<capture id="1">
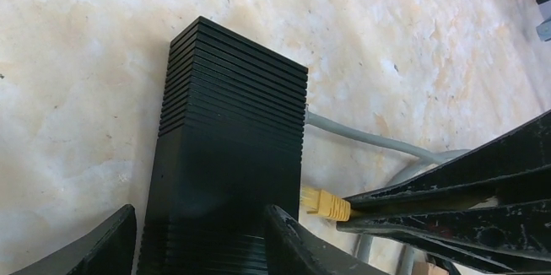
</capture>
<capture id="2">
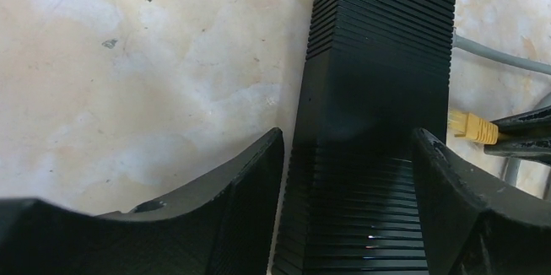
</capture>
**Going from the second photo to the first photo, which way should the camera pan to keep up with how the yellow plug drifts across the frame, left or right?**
left

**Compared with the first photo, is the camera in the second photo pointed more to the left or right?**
left

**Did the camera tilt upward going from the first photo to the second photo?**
no

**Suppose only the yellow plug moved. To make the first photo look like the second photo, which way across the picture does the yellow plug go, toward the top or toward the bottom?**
toward the top

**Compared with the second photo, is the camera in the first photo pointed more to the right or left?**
right

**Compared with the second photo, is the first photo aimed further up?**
yes

